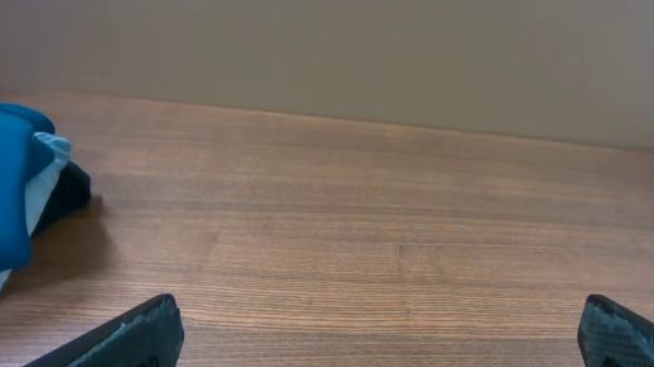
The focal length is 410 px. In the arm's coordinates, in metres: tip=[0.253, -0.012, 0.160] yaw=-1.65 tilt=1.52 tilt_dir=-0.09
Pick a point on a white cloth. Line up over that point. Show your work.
White cloth: at (41, 186)
Going straight down, the gripper lands: below the image
Offset right in the image ≈ -0.231 m
Offset up in the image ≈ 0.183 m
Image right, in the arm's axes = (cos(yaw), sin(yaw)) = (cos(-1.65), sin(-1.65)) = (-0.079, -0.997)
Image up, in the arm's axes = (-sin(yaw), cos(yaw)) = (0.997, -0.079)
Move = offset right × image right + offset up × image up = -0.231 × (-0.079, -0.997) + 0.183 × (0.997, -0.079) = (0.201, 0.216) m
Goal = tip + move = (0.253, -0.012) + (0.201, 0.216) = (0.454, 0.204) m
Distance to move = √(0.201² + 0.216²) = 0.295 m
Lined up already (within 0.02 m)? 0.295 ≥ 0.02, so no
